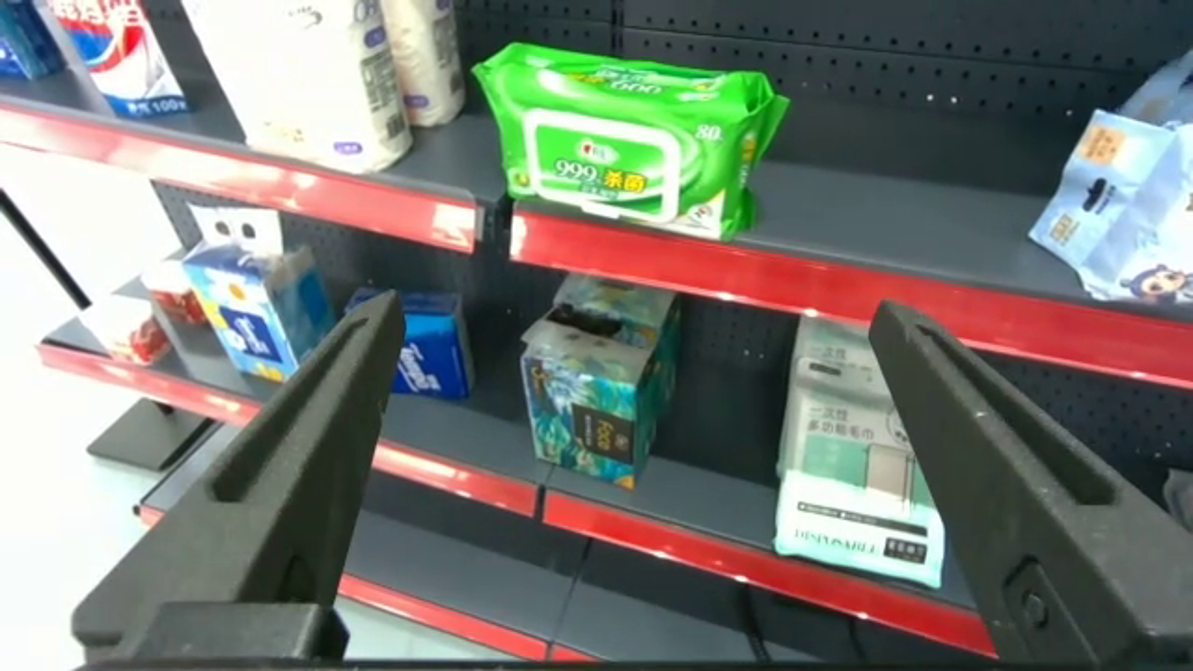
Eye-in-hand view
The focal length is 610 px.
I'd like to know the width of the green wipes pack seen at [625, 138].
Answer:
Approximately 11.7 centimetres.
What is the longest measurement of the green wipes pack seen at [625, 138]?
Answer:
Maybe 20.0 centimetres.
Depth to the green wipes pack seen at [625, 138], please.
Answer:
Roughly 43.1 centimetres.
